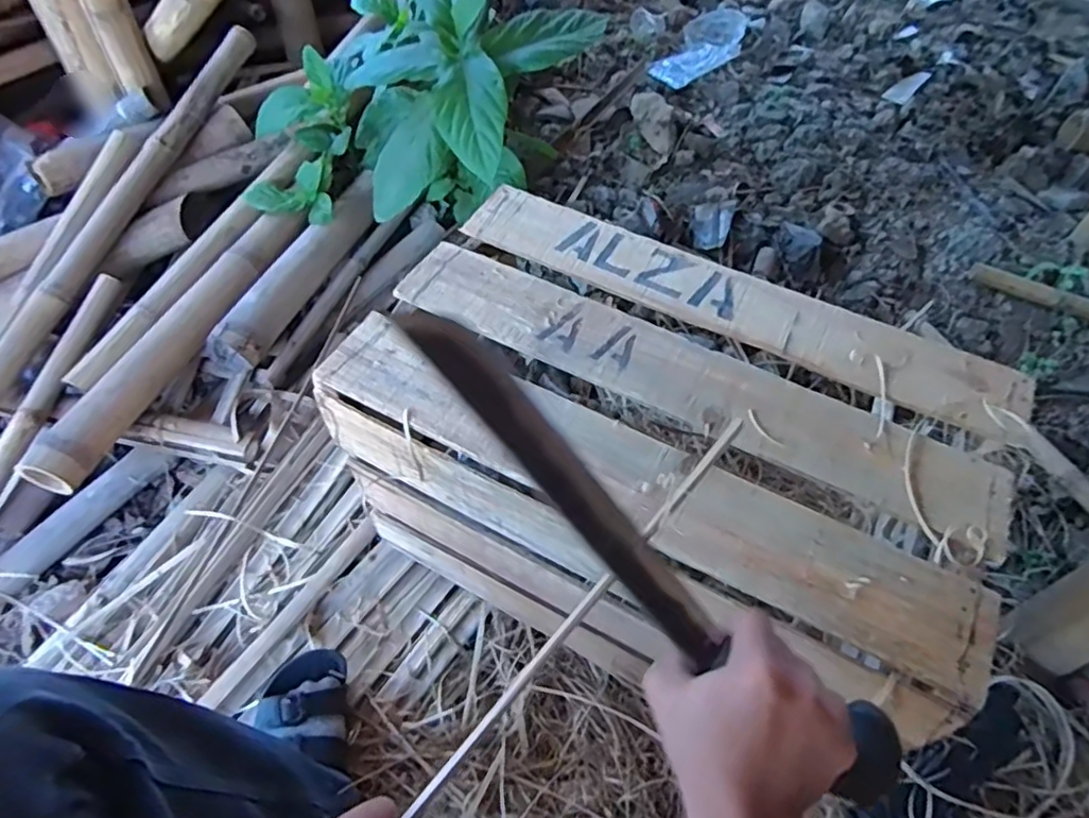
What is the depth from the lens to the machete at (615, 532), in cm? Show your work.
Opposite edges: (392, 321), (893, 790)
Actual span across the view ≈ 41.1 cm
Apparent span = sqrt((893 - 392)^2 + (790 - 321)^2) = 686 px
Focal length ≈ 640 px
Depth = focal length * actual span / apparent span = 640 * 41.1 / 686 = 38.3 cm
